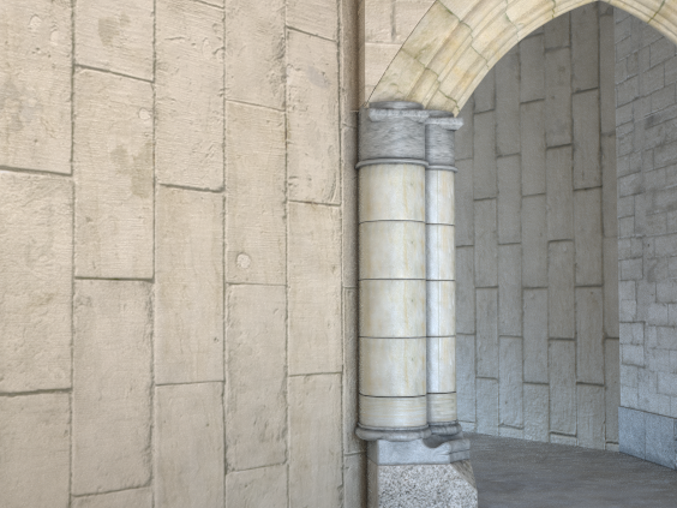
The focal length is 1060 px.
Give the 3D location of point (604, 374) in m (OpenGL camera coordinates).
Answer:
(1.78, -0.80, -7.12)

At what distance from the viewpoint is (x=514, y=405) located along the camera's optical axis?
306 inches

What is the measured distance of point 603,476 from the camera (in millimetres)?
5970

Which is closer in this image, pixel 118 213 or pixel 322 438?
pixel 118 213

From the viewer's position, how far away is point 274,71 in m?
4.08

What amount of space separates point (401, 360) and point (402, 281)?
0.31 metres

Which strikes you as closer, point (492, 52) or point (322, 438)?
point (322, 438)

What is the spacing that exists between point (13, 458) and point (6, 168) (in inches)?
33.9

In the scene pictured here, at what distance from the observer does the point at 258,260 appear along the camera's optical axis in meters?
3.98

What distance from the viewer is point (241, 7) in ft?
13.0

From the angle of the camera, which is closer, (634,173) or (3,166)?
(3,166)

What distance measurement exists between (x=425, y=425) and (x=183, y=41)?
5.78ft

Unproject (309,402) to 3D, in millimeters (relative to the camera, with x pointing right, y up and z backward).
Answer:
(-115, -582, -4165)

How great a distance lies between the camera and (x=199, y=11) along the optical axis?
3.79 meters

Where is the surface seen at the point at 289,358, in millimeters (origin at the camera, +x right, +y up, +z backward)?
(-187, -402, -4093)

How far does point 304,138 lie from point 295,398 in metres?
1.02

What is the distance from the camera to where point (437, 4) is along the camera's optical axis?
435 centimetres

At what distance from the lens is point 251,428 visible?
3.92 meters

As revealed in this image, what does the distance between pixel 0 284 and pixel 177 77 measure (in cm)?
100

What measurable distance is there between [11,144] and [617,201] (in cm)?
480

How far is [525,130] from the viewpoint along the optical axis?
776 centimetres

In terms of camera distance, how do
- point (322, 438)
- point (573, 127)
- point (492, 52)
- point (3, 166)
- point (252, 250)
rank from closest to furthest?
point (3, 166), point (252, 250), point (322, 438), point (492, 52), point (573, 127)

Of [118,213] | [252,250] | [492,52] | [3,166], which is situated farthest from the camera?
[492,52]
